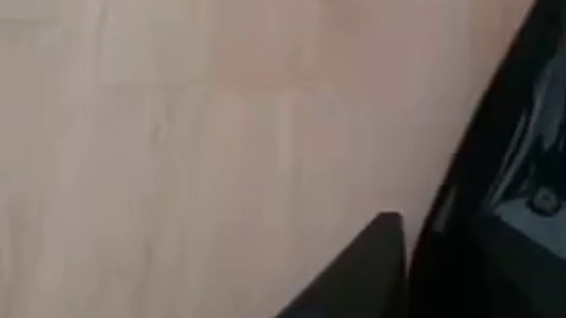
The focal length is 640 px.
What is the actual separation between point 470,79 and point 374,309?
0.063 meters

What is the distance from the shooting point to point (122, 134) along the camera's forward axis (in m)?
0.121

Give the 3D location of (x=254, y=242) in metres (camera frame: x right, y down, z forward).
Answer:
(-0.004, 0.014, 0.112)

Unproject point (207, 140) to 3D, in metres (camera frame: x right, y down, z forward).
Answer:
(-0.013, -0.003, 0.119)

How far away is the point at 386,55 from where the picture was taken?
12.2 cm

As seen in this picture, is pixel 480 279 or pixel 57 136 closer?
pixel 480 279

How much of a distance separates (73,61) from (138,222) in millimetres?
35

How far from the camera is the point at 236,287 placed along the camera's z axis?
0.110 m

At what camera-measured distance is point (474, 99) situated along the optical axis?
4.63 inches

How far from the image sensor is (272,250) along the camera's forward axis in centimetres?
11.1

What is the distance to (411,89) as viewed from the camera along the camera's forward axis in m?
0.119

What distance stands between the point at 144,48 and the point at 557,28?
7.6 centimetres

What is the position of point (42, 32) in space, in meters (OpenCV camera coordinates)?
(-0.045, -0.024, 0.129)

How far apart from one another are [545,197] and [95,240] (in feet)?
0.246

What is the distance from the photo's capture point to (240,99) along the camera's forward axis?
121mm

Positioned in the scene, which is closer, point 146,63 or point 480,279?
point 480,279

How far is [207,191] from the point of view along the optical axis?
0.116 meters

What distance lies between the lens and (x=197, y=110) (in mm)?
121

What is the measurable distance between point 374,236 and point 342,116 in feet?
0.104
